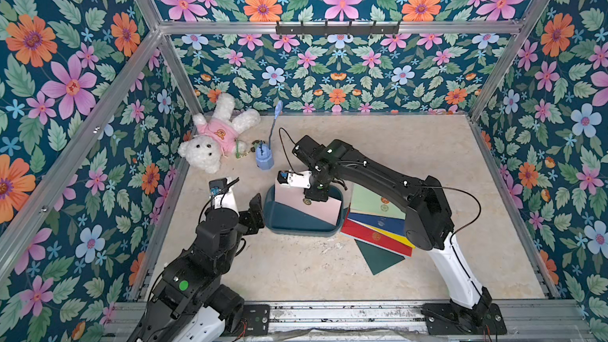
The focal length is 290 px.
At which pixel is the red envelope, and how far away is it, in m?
(352, 228), 0.916 m
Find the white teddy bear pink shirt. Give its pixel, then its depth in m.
(216, 138), 1.042 m
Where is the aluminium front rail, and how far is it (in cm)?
(292, 328), 74.0 cm
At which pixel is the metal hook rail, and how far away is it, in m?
(349, 29), 0.932 m
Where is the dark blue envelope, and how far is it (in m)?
(399, 225), 0.912 m
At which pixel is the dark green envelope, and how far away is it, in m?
(377, 259), 0.856 m
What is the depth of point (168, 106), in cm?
105.7
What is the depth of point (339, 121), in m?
1.201
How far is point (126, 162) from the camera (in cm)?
84.4
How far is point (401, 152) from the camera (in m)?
1.092
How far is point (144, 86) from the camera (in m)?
0.926
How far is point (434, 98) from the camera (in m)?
1.207
